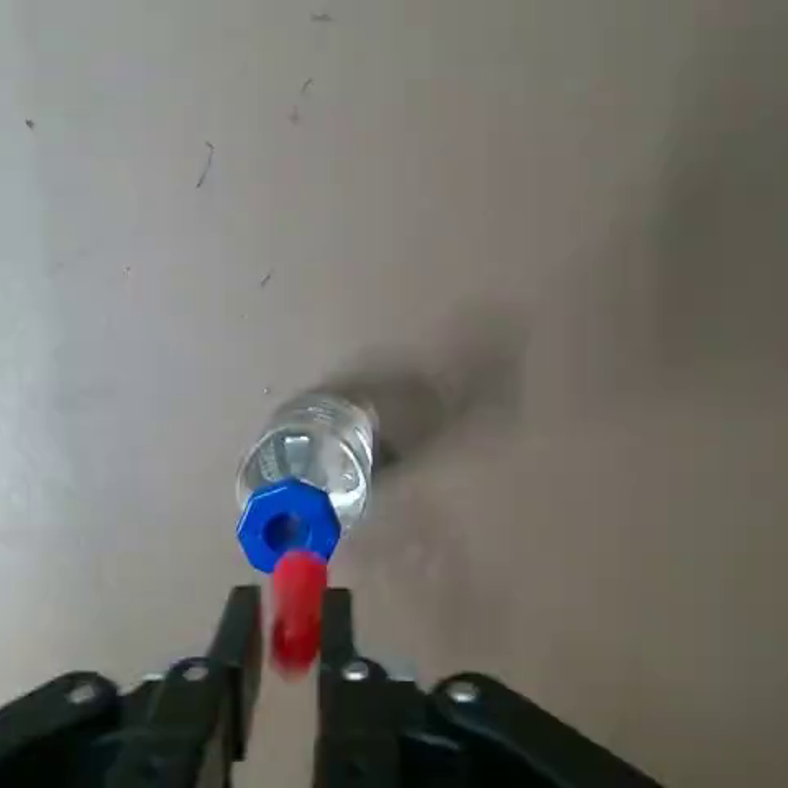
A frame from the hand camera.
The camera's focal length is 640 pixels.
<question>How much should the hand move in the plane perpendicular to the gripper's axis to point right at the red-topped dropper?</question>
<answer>0.1 centimeters right and 0.7 centimeters up</answer>
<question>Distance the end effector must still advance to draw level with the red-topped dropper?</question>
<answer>1.1 centimeters</answer>
